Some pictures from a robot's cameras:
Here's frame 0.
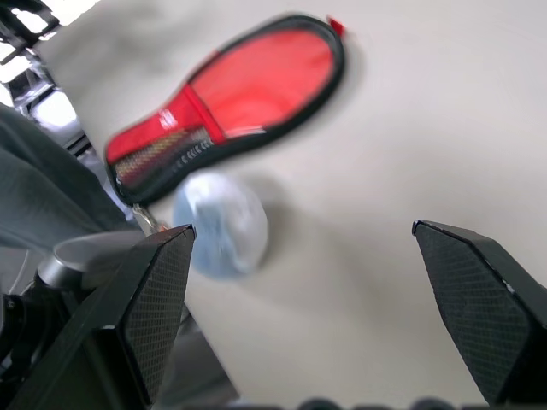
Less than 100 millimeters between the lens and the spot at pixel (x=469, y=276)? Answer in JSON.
{"result": true}

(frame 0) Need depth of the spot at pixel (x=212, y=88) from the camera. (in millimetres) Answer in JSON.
{"result_mm": 364}

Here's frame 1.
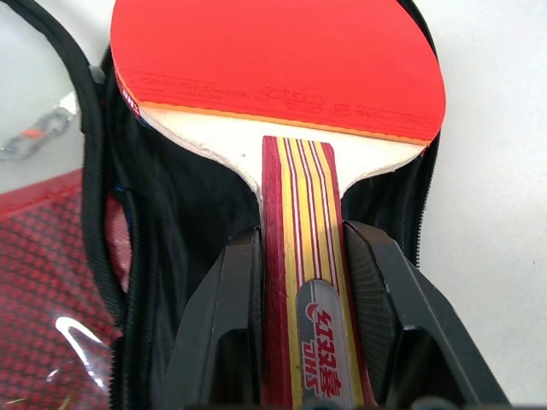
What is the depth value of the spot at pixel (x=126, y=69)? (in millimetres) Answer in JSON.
{"result_mm": 112}

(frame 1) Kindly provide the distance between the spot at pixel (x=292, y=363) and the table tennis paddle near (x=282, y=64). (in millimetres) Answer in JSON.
{"result_mm": 102}

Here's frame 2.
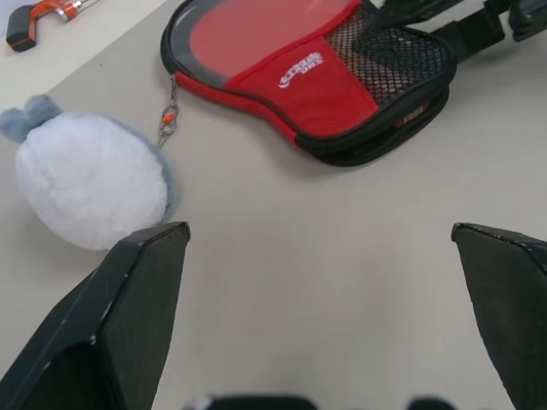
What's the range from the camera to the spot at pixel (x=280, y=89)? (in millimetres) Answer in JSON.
{"result_mm": 296}

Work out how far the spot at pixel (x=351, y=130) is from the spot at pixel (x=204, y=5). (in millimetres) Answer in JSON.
{"result_mm": 260}

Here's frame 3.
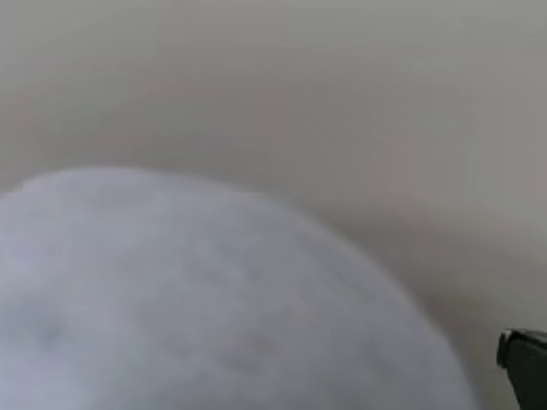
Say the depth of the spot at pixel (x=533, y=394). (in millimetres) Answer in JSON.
{"result_mm": 93}

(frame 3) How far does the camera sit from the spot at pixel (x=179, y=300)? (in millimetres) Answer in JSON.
{"result_mm": 74}

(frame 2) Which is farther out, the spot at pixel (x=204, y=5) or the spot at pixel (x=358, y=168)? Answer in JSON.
{"result": "spot at pixel (x=204, y=5)"}

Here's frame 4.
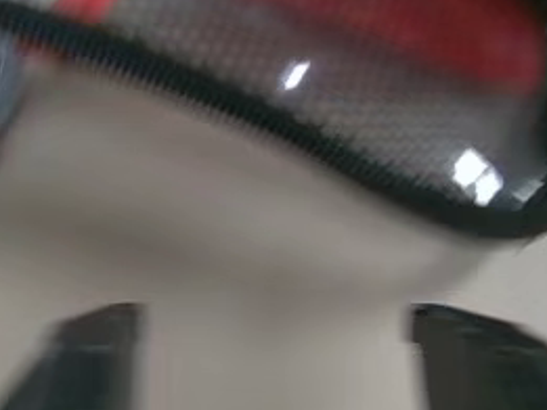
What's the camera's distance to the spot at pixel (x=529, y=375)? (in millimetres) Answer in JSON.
{"result_mm": 82}

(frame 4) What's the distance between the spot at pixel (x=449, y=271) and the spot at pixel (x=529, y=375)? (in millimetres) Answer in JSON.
{"result_mm": 105}

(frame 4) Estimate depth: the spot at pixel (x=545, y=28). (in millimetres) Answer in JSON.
{"result_mm": 226}

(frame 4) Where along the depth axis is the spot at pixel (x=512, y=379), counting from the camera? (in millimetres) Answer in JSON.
{"result_mm": 81}

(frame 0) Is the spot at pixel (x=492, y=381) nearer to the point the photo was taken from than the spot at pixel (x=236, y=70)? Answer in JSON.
{"result": true}

